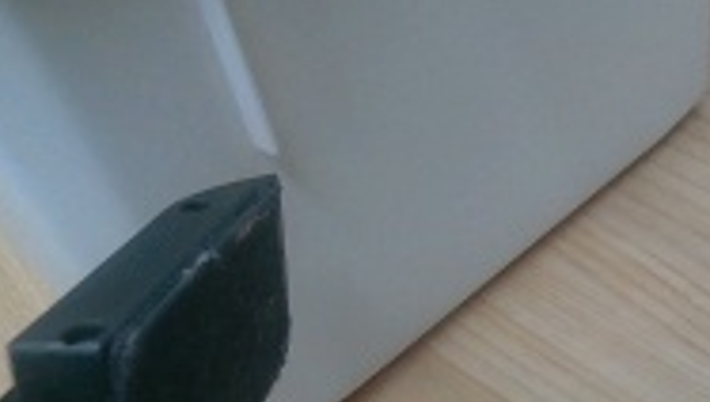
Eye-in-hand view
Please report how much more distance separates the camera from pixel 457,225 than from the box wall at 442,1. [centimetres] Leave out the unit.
2.8

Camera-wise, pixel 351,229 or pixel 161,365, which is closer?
pixel 161,365

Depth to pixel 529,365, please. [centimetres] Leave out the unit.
16.8

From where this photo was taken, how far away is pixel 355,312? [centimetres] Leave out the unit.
16.1

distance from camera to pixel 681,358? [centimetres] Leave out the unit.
15.9

